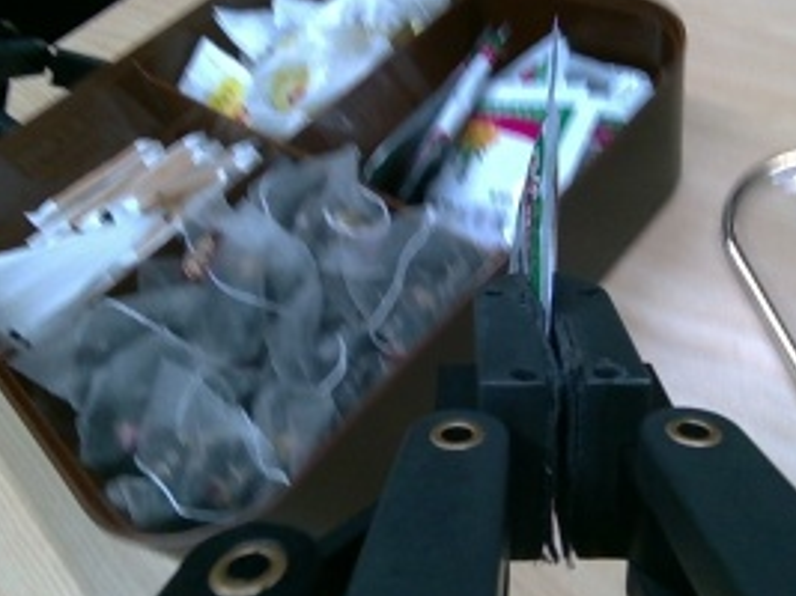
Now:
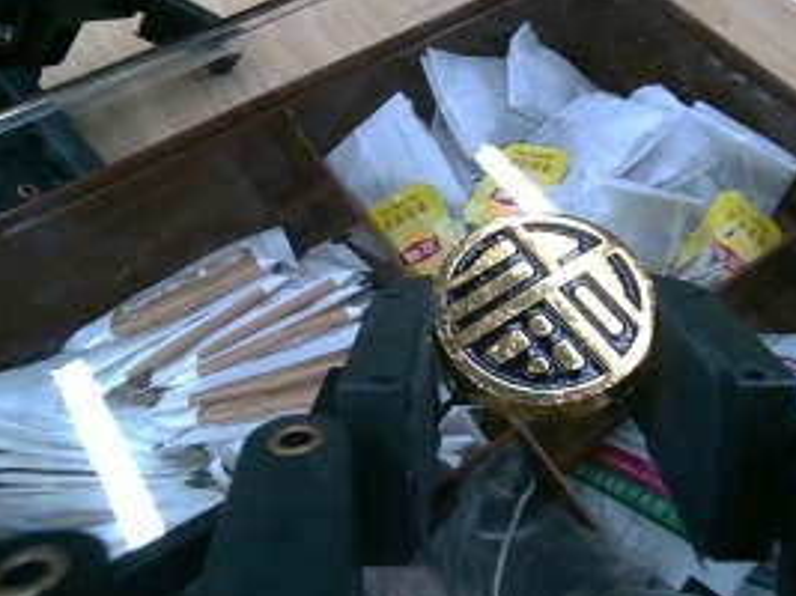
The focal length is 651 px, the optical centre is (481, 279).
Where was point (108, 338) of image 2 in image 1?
[55, 208]
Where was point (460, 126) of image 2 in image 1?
[247, 46]
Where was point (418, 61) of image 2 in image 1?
[211, 16]
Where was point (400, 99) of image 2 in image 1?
[206, 39]
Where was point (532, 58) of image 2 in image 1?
[285, 0]
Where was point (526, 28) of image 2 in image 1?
out of view
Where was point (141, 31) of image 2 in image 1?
[53, 81]
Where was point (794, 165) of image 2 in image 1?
out of view
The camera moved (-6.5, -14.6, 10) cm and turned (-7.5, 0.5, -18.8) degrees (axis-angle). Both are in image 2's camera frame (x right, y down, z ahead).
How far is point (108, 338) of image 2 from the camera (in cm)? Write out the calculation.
Match in image 1: (55, 208)
Lens distortion: small
With the camera's turn undone = (55, 208) rotated by (7.5, -0.5, 18.8) degrees = (93, -21)
Shift in y = -21 - 338 = -359 px
Pixels from centre = -21 - 279 = -300 px
Depth = (focal length * move down - pixels from centre * move ahead) / shift = (651 * (-14.6) - (-300) * 10) / (-359) = (-9504.6 - (-3000)) / (-359) = -6504.6 / (-359) = 18.1 cm
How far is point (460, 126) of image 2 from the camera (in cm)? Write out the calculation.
Match in image 1: (247, 46)
Lens distortion: small
With the camera's turn undone = (247, 46) rotated by (7.5, -0.5, 18.8) degrees = (333, -125)
Shift in y = -125 - 126 = -251 px
Pixels from centre = -125 - 279 = -404 px
Depth = (focal length * move down - pixels from centre * move ahead) / shift = (651 * (-14.6) - (-404) * 10) / (-251) = (-9504.6 - (-4040)) / (-251) = -5464.6 / (-251) = 21.8 cm
